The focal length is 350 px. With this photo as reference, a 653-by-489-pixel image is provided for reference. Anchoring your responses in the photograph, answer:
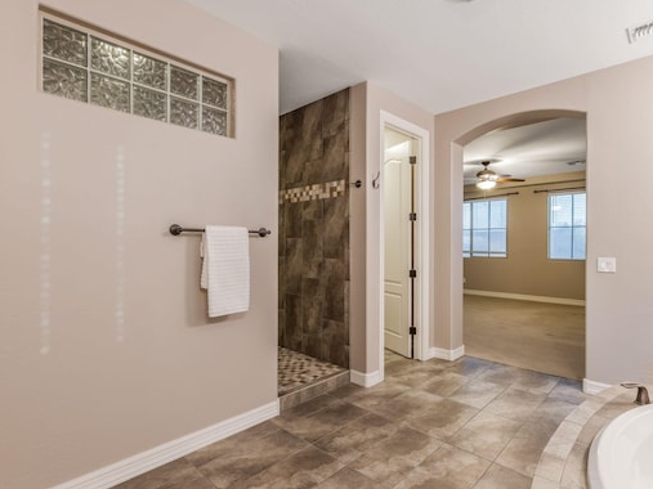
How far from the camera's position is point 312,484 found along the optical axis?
5.83 feet

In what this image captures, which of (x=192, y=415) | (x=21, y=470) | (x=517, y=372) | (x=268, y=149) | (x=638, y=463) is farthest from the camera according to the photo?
(x=517, y=372)

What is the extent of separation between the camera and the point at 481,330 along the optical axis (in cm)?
495

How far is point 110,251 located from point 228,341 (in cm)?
87

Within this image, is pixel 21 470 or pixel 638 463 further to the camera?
pixel 21 470

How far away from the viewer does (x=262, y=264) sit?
98.5 inches

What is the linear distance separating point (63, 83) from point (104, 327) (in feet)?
3.95

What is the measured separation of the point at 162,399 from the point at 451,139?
11.2 ft

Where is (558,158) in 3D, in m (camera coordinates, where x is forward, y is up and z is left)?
(5.94, 1.50, -4.07)

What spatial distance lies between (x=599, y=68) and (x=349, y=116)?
6.72 ft

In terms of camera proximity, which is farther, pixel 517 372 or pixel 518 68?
pixel 517 372

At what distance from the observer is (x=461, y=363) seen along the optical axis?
3.55 meters

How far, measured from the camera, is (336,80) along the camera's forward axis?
3.07m

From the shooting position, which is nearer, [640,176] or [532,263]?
[640,176]

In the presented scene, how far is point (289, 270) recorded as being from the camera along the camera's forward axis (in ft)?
12.6

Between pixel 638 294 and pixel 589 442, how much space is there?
1.93 metres

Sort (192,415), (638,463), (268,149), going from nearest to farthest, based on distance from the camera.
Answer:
(638,463), (192,415), (268,149)

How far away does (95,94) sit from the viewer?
73.7 inches

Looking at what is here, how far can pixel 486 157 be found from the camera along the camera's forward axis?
595 cm

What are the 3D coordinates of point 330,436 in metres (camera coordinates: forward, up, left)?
(2.23, -1.23, -0.03)

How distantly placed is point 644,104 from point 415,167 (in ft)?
6.19

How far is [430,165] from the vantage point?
3.76 m

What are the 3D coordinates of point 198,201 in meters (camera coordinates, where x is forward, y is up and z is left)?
(2.18, 0.26, 0.75)
